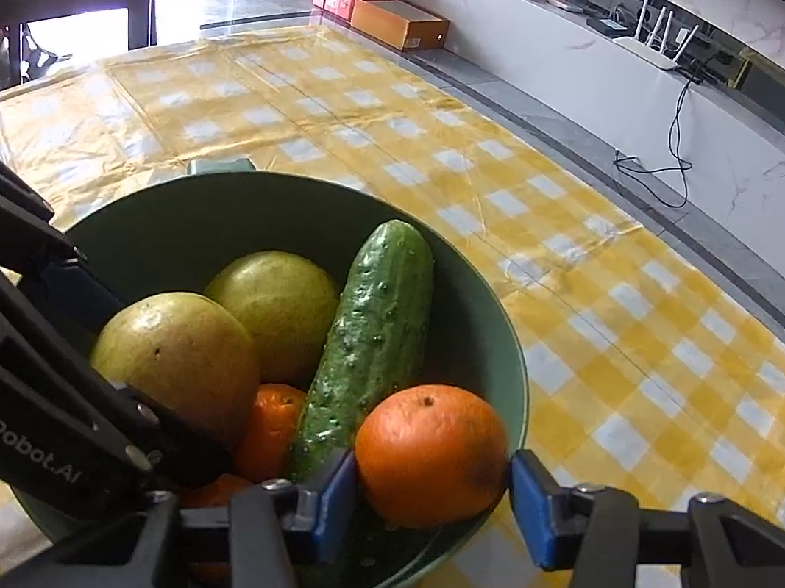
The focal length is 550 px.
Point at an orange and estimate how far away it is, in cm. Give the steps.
Position in the image: (432, 448)
Edge pixels: (431, 385), (431, 528)
Span in pixels = 528 - 385 = 143 px
Physical span ≈ 3.8 cm
Depth = focal length * physical span / span in pixels = 550 * 3.8 / 143 = 14.6 cm
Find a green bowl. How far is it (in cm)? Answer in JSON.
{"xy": [171, 236], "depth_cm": 23.3}
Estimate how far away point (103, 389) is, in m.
0.11
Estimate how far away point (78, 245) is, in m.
0.19
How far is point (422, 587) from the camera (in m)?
0.21
